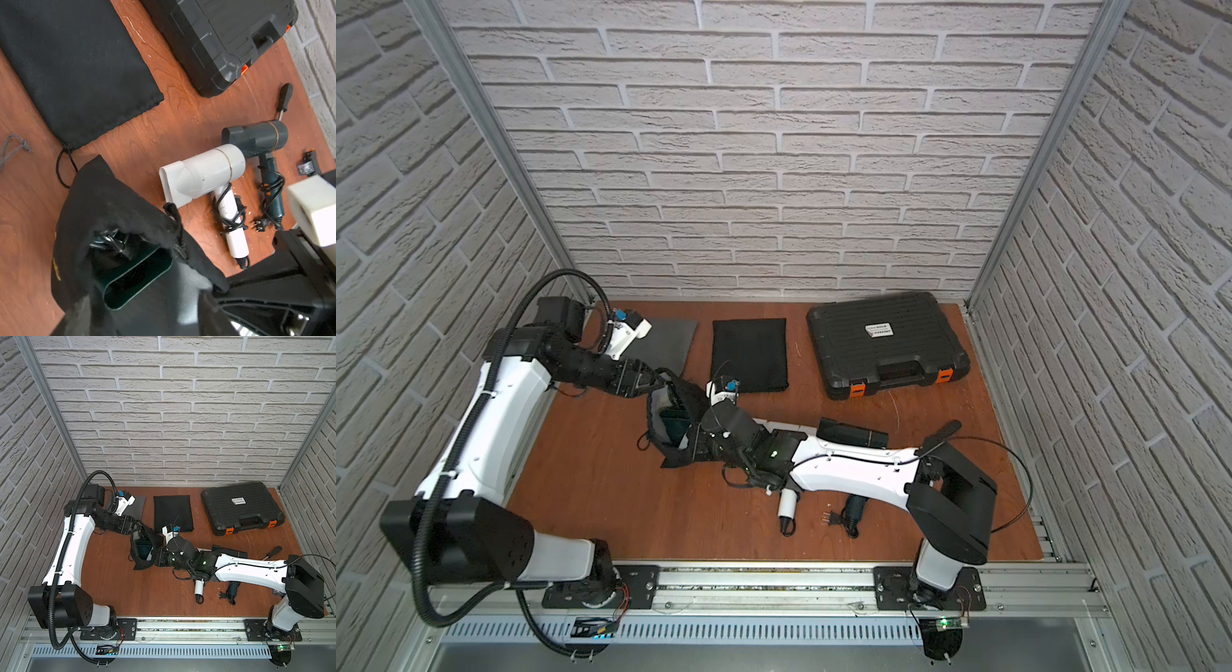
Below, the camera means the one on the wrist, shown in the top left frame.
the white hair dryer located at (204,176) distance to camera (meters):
0.342
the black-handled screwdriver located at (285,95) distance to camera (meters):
0.592
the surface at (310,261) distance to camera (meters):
0.173
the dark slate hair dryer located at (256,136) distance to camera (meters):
0.435
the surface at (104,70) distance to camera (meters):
0.336
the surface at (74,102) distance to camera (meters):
0.301
